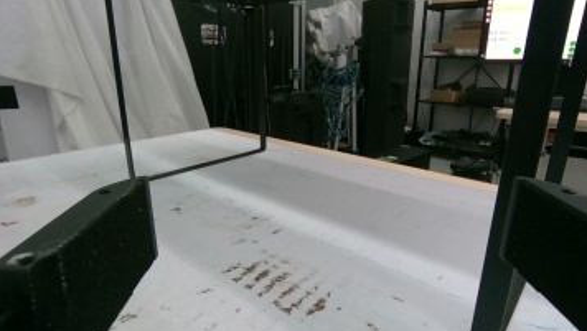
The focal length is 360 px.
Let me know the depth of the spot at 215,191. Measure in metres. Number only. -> 0.378
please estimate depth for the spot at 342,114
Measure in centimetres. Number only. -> 244.6
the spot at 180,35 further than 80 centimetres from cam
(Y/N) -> Y
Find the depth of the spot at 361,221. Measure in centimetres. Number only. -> 30.8
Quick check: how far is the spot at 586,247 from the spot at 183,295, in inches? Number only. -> 7.8
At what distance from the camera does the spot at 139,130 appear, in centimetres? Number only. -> 185.5
